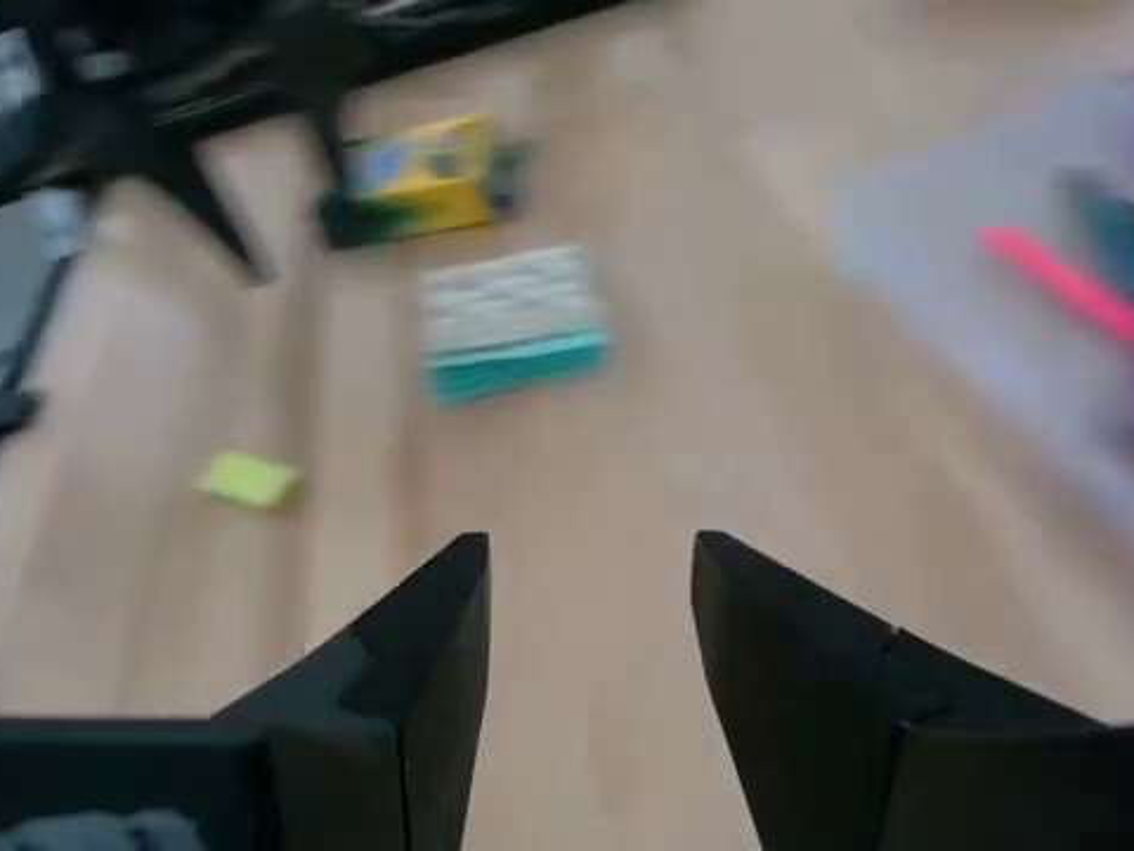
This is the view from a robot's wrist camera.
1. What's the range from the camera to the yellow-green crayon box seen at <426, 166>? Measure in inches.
Somewhere near 16.3 inches.
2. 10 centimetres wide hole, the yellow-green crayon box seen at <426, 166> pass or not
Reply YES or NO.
YES.
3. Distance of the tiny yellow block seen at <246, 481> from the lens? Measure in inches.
Roughly 12.9 inches.
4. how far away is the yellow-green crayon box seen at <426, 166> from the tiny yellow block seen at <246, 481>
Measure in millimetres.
Approximately 196 millimetres.
